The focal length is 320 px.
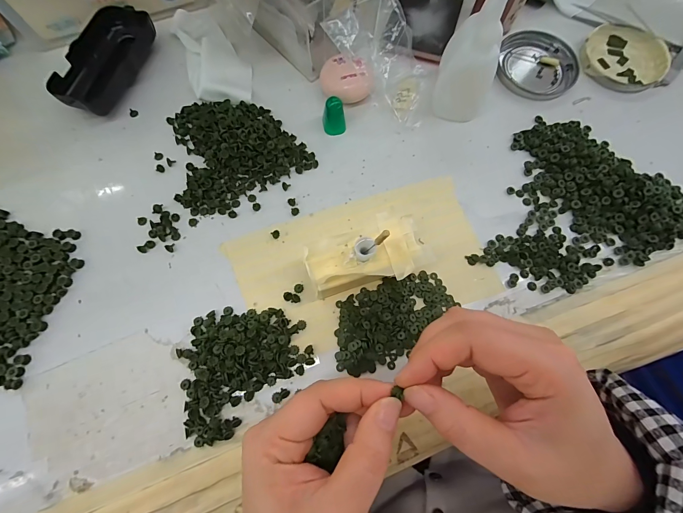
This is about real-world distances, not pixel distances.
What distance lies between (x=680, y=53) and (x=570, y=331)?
335 millimetres

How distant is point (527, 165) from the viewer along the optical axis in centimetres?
28.6

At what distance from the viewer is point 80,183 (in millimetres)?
271

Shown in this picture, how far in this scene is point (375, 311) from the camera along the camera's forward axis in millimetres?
241

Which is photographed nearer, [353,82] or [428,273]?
[428,273]

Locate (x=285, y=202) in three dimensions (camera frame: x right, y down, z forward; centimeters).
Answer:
(-4.8, -4.6, 27.1)

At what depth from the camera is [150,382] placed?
8.99 inches

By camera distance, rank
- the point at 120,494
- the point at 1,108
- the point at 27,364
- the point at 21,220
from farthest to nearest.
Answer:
the point at 1,108 > the point at 21,220 > the point at 27,364 > the point at 120,494

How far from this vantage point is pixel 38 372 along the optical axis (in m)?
0.229

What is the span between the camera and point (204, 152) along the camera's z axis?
0.899 ft

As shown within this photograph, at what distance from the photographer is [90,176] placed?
273mm

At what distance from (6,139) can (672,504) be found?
51.1 cm

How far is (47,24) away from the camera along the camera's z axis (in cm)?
29.7

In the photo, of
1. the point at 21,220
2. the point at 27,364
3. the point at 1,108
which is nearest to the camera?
the point at 27,364

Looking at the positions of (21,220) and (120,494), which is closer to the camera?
(120,494)

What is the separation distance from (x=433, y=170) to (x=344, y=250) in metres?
0.122

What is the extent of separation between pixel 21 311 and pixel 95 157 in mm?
137

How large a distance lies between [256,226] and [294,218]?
3.2 cm

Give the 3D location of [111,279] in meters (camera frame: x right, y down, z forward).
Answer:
(-0.178, 0.018, 0.247)

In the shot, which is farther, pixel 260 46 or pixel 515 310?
pixel 260 46

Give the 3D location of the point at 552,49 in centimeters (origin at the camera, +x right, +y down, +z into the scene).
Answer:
(21.8, -21.3, 32.8)

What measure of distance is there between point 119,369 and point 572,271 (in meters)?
0.355

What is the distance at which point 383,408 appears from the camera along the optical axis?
0.157 meters
